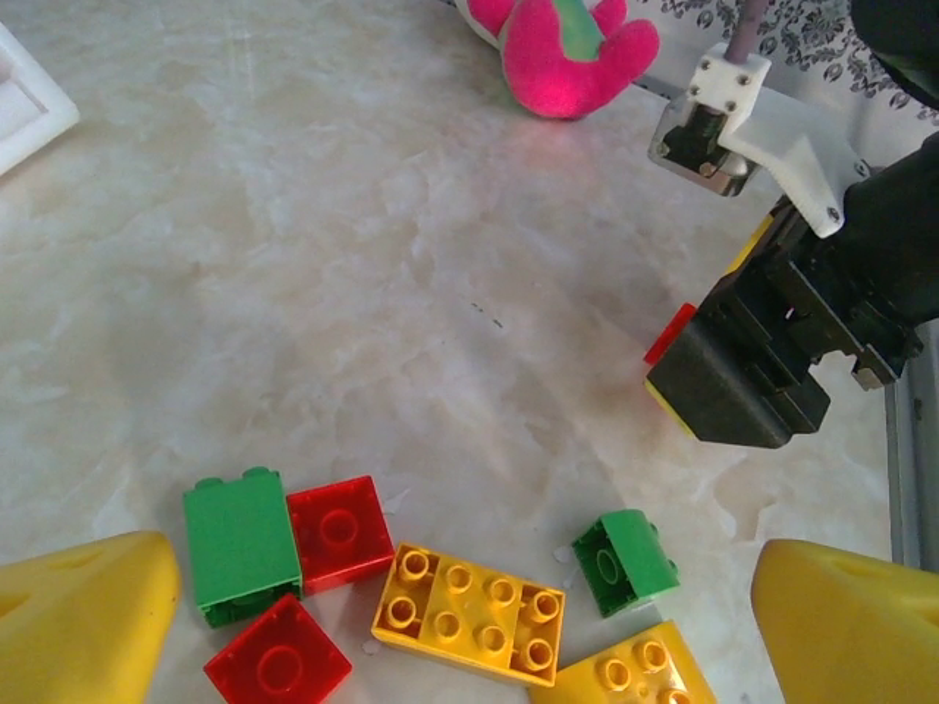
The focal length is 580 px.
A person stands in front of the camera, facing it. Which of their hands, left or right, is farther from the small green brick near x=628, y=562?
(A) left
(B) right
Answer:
(B)
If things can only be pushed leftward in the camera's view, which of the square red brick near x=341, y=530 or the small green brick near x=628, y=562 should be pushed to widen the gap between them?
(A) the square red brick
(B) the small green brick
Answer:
(A)
